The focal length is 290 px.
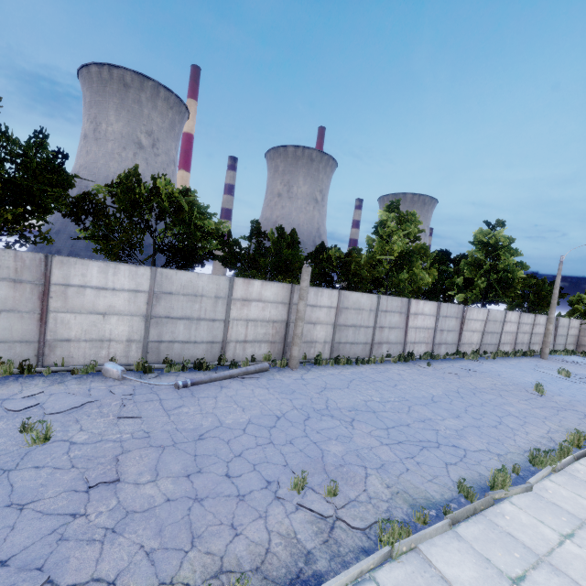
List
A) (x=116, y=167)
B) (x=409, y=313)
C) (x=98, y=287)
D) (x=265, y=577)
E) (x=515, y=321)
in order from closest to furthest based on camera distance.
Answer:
(x=265, y=577) < (x=98, y=287) < (x=409, y=313) < (x=515, y=321) < (x=116, y=167)

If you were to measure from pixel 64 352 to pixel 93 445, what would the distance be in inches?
205

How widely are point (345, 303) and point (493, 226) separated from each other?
20347 millimetres

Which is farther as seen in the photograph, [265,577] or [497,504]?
[497,504]

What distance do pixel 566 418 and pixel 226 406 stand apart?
13162 millimetres

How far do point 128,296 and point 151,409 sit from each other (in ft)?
14.9

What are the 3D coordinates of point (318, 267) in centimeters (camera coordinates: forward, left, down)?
(1841, -158, -158)

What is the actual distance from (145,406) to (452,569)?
296 inches

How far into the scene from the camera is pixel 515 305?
35.4 metres

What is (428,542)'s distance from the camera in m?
4.81

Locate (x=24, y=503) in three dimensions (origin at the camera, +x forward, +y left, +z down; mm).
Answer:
(4582, 4203, 3286)

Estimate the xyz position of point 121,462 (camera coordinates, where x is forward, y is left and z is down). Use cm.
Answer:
(576, 337, 334)

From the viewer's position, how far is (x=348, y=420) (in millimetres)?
8867

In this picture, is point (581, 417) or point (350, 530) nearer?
point (350, 530)

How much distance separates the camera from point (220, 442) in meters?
6.87

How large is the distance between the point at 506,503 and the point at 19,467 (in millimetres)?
9511

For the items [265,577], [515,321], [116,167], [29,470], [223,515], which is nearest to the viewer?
[265,577]

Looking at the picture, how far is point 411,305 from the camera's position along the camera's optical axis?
18.5m

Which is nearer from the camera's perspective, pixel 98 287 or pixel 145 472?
pixel 145 472

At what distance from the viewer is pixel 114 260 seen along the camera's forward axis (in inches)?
606

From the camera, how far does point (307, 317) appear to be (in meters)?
14.5

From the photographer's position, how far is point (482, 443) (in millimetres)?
8570

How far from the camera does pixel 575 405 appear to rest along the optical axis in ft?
44.3
